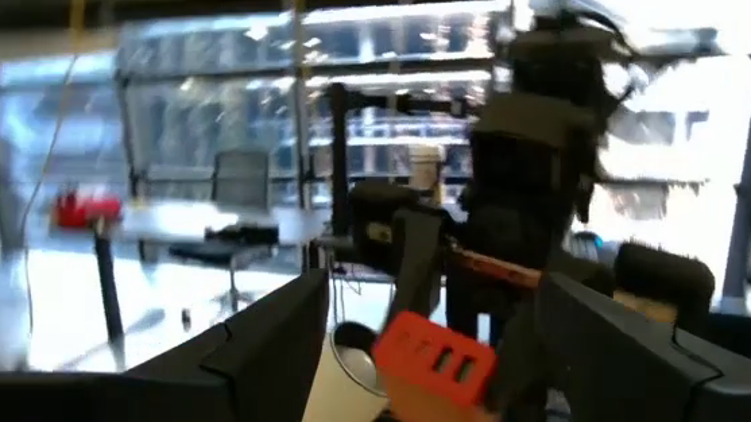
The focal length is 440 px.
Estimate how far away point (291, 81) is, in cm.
338.4
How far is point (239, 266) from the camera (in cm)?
274.2
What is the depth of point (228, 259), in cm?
259.9
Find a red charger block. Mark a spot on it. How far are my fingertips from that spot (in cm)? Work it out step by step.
Where the fingertips would meet: pixel (431, 289), depth ≈ 11.0 cm
Red charger block: pixel (433, 363), depth ≈ 17.4 cm
Forward = object depth - fingertip depth = 17.4 - 11.0 = 6.4 cm
Right of the fingertips ≈ 0.7 cm
Down from the fingertips ≈ 4.1 cm
Straight-line distance = sqrt(forward^2 + right^2 + down^2) = sqrt(6.4^2 + 0.7^2 + 4.1^2) = 7.6 cm
